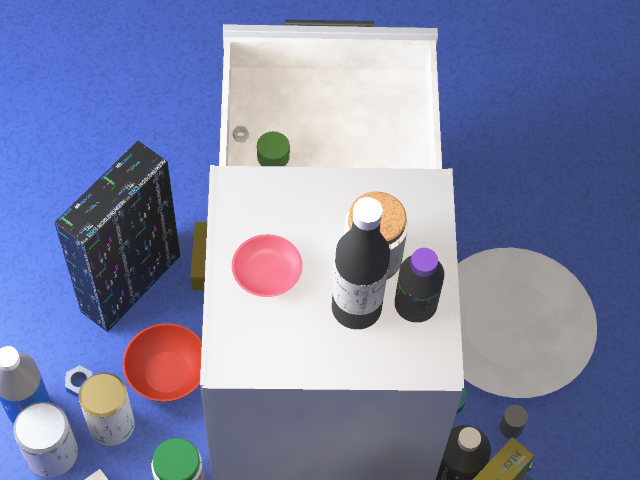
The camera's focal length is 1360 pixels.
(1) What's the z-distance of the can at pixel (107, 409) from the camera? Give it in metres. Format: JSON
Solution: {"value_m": 1.85}
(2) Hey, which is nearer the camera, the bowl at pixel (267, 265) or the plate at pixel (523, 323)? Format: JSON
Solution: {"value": "bowl"}
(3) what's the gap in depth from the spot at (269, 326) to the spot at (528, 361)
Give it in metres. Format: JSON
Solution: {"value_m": 0.43}
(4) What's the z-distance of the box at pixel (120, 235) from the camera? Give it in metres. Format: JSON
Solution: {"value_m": 1.88}
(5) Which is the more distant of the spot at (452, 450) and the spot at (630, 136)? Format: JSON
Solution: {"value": "spot at (630, 136)"}
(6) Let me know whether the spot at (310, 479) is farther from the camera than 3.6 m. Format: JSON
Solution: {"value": false}
